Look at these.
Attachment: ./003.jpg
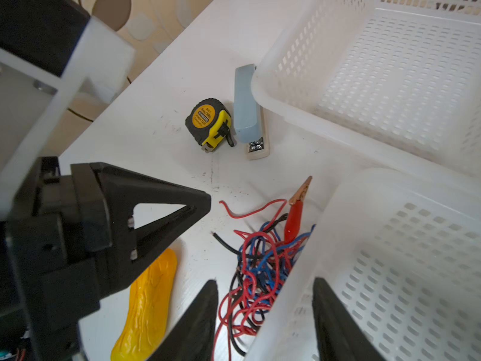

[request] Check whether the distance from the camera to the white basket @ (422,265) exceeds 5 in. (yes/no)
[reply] Yes
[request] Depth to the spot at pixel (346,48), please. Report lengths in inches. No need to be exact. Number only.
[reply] 13
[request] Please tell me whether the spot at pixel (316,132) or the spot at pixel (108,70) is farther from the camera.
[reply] spot at pixel (316,132)
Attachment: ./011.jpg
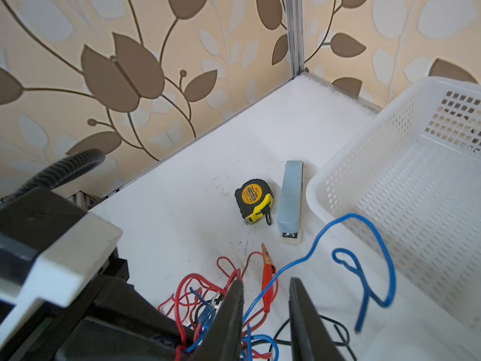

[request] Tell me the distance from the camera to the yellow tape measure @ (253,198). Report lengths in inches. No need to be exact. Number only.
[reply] 15
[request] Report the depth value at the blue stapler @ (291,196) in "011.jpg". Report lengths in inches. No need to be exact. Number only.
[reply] 13
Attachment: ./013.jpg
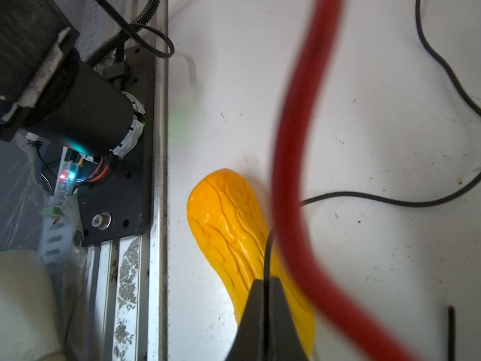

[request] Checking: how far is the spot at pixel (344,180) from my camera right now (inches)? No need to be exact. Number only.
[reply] 6
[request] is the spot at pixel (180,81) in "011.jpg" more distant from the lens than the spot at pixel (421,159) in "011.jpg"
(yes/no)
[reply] Yes
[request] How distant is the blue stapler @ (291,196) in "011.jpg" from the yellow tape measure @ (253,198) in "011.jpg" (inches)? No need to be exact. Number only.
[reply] 3
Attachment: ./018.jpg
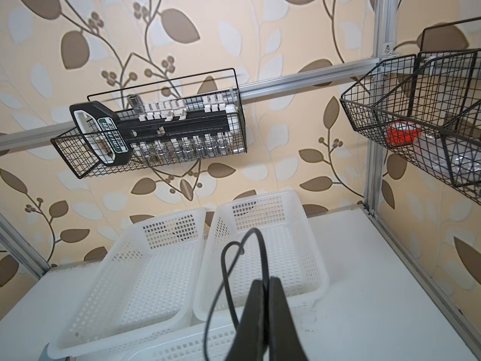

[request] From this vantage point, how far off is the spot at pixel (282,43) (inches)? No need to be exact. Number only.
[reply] 19
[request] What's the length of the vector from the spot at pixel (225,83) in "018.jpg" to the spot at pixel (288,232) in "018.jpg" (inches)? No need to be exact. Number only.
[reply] 17
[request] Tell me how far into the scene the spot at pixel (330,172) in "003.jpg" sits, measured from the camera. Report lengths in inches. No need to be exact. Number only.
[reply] 11
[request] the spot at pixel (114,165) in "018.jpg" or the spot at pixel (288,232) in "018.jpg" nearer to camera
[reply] spot at pixel (114,165) in "018.jpg"
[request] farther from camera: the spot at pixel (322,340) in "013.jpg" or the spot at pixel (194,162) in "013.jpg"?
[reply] spot at pixel (194,162) in "013.jpg"
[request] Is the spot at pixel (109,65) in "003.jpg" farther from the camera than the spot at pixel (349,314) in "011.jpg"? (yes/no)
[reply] No
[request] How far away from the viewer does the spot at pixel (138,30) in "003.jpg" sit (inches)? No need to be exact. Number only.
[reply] 20
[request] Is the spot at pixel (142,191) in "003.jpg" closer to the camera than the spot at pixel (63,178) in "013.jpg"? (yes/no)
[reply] Yes
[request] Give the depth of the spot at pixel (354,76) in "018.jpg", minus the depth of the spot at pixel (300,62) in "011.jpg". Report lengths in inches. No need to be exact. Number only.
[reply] -7
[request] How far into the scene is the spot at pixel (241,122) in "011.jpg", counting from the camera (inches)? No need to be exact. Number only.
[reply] 22
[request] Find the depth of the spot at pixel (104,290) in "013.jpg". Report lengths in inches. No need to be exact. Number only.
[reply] 7
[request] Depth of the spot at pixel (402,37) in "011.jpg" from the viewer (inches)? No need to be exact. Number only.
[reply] 14
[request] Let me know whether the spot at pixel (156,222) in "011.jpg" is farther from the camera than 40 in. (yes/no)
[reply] No
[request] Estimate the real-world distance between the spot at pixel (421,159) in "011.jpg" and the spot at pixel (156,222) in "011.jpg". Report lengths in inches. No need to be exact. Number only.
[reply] 22
